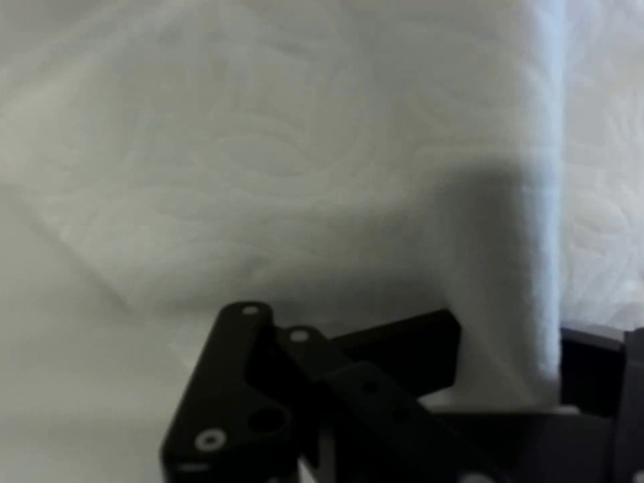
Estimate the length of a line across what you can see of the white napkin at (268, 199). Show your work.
Physical size ≈ 13.8 cm
Edges: (20, 196), (558, 204)
Size in the image = √((558 - 20)² + (204 - 196)²) = 538 px
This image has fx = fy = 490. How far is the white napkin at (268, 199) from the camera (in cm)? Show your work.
Depth = focal length × physical size / size in the image = 490 × 13.8 / 538 = 12.6 cm
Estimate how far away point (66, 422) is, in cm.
15.6
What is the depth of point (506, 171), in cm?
11.9
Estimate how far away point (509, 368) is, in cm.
12.5
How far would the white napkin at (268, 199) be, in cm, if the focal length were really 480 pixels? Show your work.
Depth = focal length × physical size / size in the image = 480 × 13.8 / 538 = 12.3 cm
